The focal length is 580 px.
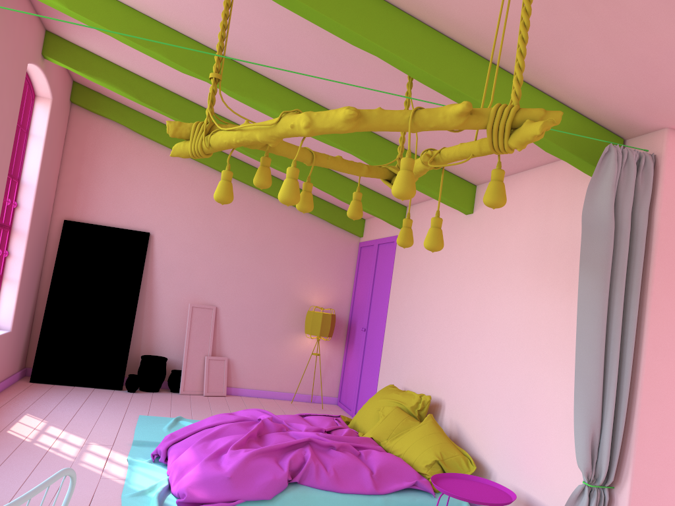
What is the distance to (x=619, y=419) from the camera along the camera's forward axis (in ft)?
11.2

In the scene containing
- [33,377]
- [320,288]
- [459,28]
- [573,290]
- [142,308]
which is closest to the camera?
[459,28]

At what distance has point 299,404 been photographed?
8.75 meters

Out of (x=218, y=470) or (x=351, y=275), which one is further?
(x=351, y=275)

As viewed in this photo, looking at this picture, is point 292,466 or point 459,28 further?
point 292,466

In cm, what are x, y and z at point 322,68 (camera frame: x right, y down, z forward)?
(-12, -151, 463)

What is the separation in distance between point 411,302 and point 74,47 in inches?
189

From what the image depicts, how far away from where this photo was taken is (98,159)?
8314 millimetres

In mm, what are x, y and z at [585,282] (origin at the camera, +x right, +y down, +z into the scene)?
(1485, 139, 3507)

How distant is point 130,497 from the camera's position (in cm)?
424

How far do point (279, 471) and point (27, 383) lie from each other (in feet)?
15.7

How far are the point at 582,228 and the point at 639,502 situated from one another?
162 centimetres

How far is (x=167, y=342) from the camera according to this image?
334 inches

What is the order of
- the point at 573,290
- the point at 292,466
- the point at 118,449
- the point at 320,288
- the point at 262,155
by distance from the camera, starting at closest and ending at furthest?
the point at 573,290, the point at 292,466, the point at 118,449, the point at 262,155, the point at 320,288

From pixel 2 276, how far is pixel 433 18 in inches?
238

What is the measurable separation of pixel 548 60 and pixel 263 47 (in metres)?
2.31

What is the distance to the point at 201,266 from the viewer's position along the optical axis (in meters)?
8.65

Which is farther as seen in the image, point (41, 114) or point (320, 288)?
point (320, 288)

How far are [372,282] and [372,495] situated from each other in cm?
418

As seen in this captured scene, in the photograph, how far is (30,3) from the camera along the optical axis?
19.1 ft

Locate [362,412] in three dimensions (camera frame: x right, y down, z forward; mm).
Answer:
(266, 1598, 6129)

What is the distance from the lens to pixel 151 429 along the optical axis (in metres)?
6.14

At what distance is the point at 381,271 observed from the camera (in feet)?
26.7
